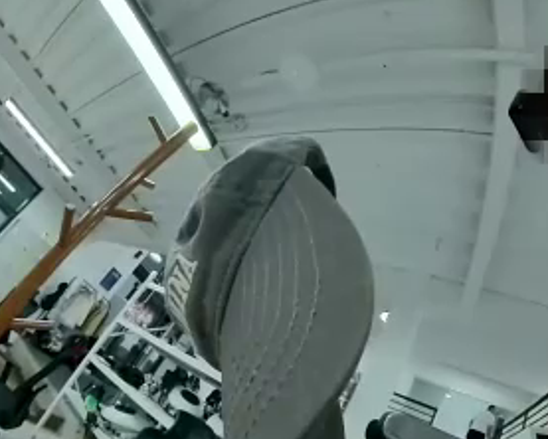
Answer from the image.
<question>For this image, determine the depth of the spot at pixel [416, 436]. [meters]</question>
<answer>0.19 meters</answer>
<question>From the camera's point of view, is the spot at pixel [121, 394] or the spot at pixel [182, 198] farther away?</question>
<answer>The spot at pixel [182, 198]</answer>
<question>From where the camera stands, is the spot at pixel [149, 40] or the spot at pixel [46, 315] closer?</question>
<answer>The spot at pixel [149, 40]</answer>
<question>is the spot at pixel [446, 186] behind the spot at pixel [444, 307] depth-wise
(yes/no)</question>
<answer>No</answer>
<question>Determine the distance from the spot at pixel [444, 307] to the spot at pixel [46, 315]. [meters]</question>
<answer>5.73 meters</answer>
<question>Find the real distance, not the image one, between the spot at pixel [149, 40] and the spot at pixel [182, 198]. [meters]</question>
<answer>1.94 meters</answer>
